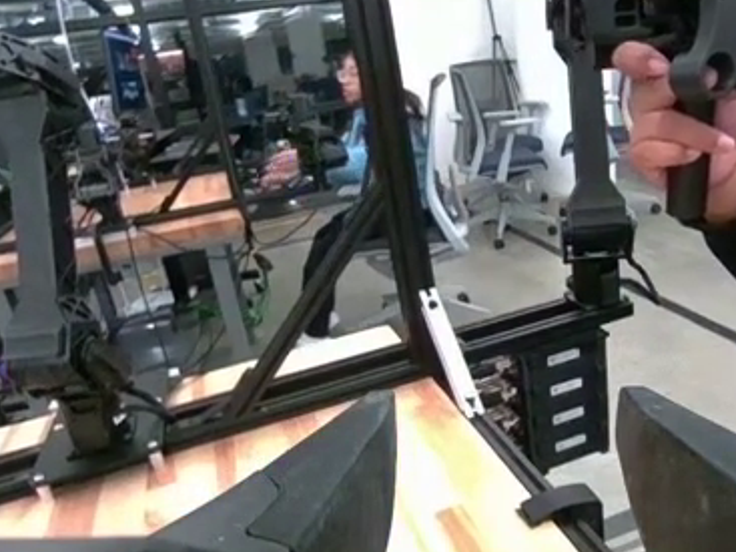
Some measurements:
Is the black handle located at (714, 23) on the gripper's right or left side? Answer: Right.
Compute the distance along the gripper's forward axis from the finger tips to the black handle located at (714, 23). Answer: 24.7 cm.
